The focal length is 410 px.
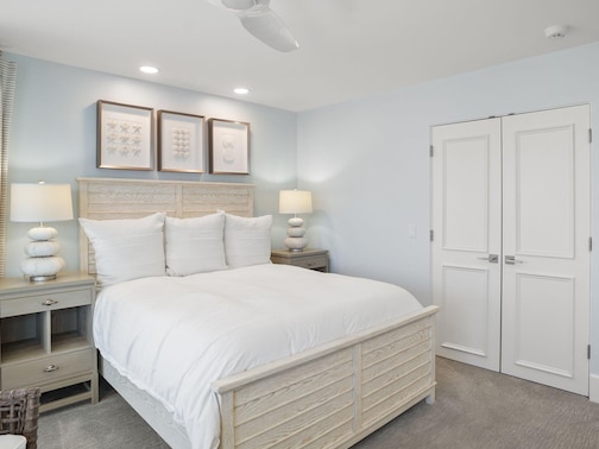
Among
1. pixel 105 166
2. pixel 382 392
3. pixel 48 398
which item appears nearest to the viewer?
pixel 382 392

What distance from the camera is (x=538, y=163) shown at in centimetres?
299

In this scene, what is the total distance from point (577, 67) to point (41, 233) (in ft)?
12.9

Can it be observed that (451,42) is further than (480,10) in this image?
Yes

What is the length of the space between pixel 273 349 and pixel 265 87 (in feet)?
9.06

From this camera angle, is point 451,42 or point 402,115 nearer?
point 451,42

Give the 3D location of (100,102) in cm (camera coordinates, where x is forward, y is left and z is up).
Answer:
(349, 165, 101)

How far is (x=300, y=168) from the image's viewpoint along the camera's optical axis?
4.99 m

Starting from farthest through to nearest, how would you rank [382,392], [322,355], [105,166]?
[105,166] > [382,392] > [322,355]

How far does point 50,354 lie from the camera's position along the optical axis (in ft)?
9.19

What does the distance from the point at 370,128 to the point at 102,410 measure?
131 inches

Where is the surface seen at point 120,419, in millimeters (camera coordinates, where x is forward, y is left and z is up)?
(2691, 1141, -1253)

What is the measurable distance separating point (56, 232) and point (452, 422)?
305 centimetres

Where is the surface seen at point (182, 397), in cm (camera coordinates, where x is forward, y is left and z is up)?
(182, 51, -75)

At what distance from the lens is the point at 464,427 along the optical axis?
2.46 m

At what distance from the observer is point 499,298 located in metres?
3.23

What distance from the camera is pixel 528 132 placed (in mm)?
3039

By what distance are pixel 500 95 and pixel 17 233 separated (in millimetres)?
3883

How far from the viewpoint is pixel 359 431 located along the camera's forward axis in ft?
7.40

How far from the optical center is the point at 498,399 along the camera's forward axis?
110 inches

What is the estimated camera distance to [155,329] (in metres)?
2.20

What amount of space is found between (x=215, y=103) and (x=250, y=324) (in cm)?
293

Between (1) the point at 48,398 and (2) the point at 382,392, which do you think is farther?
(1) the point at 48,398
